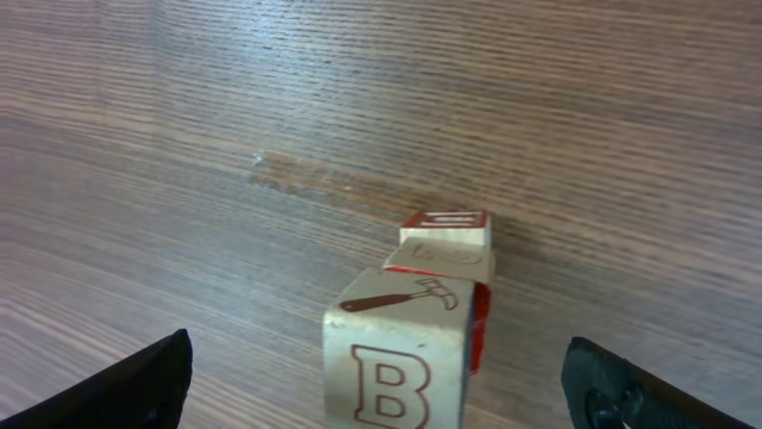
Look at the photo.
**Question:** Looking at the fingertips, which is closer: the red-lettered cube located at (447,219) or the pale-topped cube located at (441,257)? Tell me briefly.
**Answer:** The pale-topped cube sits closer.

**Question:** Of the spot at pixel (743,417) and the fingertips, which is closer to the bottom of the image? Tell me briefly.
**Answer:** The spot at pixel (743,417) is nearer the bottom of the image than the fingertips.

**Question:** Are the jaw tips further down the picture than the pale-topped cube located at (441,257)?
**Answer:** Yes.

